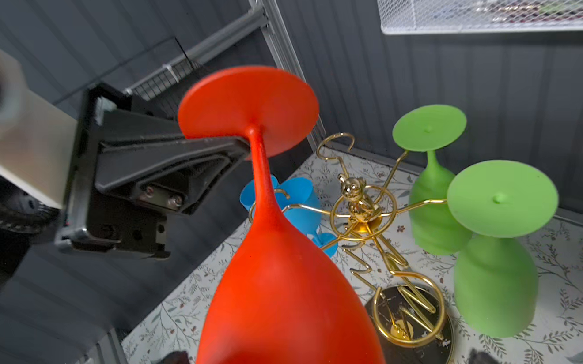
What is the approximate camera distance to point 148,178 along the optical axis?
178 millimetres

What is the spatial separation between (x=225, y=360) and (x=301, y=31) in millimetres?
781

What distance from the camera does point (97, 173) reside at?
6.96 inches

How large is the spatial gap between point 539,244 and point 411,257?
0.215 metres

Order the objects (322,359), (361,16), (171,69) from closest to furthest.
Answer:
1. (322,359)
2. (361,16)
3. (171,69)

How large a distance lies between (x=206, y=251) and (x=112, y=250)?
707mm

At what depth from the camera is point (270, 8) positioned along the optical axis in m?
0.765

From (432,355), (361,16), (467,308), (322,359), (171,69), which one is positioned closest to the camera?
(322,359)

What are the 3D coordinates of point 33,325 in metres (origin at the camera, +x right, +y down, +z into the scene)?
(-0.525, 0.282, 0.673)

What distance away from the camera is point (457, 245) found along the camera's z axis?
35.6 centimetres

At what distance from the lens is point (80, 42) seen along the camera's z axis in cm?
60.4

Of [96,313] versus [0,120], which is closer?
[0,120]

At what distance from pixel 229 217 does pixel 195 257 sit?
0.136 meters

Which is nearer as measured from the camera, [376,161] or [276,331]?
[276,331]

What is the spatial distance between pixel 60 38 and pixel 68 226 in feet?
1.832

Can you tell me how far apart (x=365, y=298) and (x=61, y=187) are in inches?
18.84

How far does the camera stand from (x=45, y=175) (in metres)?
0.177

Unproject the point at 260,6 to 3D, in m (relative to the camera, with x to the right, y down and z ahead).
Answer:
(-0.068, -0.394, 0.756)

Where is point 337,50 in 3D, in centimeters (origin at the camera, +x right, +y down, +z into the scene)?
(11.3, -28.7, 70.3)

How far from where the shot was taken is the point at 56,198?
182 millimetres

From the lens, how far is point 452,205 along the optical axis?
8.96 inches

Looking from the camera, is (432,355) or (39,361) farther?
(39,361)

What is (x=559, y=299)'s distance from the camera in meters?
0.388
